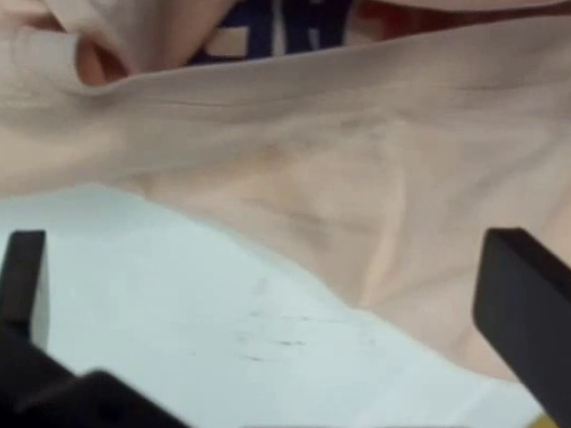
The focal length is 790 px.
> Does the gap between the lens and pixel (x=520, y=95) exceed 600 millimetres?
no
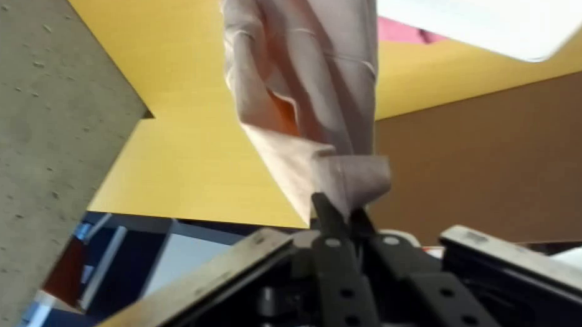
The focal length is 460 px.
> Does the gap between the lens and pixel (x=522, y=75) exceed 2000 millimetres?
no
